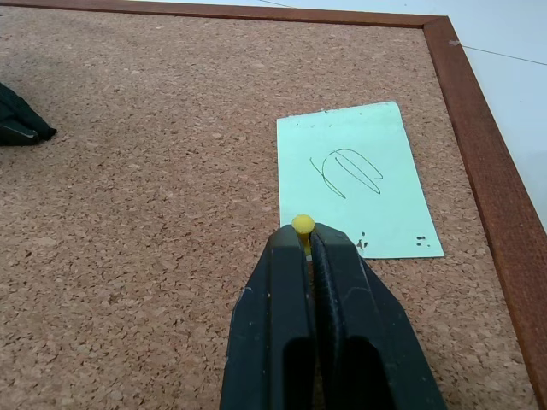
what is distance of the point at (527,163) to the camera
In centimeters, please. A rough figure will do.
Close to 14 centimeters.
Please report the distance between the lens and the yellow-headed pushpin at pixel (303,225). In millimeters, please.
Roughly 96 millimeters.
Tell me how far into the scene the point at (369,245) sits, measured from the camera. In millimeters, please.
It's roughly 104 millimeters from the lens.
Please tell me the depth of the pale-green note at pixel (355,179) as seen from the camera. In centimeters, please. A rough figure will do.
Roughly 12 centimeters.
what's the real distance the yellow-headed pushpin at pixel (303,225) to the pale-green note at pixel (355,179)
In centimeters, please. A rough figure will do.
My estimate is 4 centimeters.
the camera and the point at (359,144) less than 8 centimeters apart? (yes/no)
No
